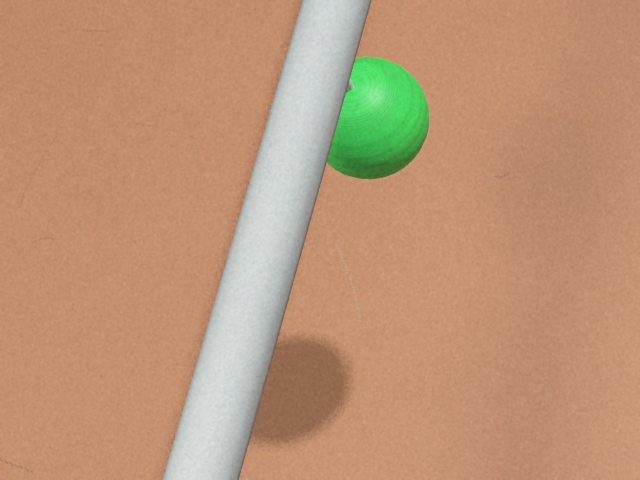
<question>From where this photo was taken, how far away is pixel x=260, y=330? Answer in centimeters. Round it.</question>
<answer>73 cm.</answer>
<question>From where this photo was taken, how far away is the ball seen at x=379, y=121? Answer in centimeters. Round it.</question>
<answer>81 cm.</answer>
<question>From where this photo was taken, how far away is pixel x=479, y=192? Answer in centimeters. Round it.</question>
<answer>97 cm.</answer>
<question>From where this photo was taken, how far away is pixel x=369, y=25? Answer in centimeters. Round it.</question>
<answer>103 cm.</answer>
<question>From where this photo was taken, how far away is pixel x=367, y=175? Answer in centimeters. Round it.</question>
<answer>82 cm.</answer>
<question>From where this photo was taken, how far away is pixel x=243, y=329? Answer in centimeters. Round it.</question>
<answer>73 cm.</answer>
